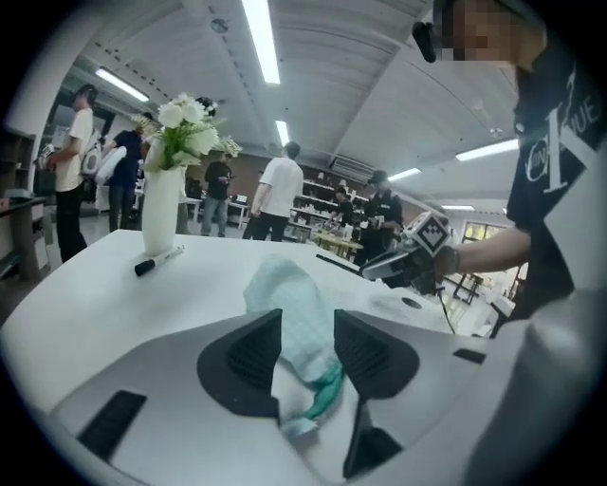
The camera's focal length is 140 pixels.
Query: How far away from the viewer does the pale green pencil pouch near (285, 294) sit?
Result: about 17.2 cm
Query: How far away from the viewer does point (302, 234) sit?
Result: about 399.9 cm
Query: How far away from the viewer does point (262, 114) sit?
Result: about 245.6 cm
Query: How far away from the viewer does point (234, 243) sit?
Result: about 45.3 cm
